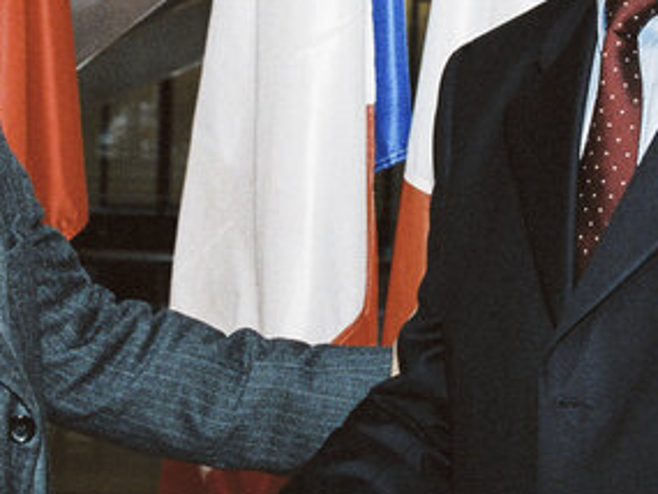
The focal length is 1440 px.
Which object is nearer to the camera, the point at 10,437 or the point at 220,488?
the point at 10,437

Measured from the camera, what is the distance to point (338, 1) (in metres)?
2.39

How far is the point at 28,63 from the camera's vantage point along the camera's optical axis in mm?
2577

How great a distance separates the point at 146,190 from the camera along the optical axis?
12.2 meters

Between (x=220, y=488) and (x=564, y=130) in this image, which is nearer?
(x=564, y=130)

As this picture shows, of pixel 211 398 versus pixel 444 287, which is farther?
pixel 211 398

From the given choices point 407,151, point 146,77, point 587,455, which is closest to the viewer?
point 587,455

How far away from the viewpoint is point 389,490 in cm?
192

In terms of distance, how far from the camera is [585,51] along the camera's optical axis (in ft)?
5.59

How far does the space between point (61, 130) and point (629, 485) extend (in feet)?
4.69

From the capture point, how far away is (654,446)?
1.44 metres

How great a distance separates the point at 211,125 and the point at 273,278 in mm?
317

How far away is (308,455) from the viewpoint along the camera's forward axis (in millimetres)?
2076

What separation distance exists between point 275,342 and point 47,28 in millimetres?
789

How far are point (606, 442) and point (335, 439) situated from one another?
24.2 inches

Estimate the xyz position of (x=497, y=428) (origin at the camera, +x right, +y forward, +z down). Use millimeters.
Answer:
(180, 1598, 194)

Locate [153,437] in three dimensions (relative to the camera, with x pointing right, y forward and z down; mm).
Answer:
(-249, 2047, 269)

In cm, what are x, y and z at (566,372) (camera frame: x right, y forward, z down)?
(23, 146, 12)

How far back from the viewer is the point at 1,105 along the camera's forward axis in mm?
2482

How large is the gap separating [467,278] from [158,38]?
397 centimetres

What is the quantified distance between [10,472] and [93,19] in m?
1.77

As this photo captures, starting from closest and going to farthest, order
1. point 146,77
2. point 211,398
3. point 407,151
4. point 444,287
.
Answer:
point 444,287, point 211,398, point 407,151, point 146,77

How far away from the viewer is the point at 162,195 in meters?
11.5
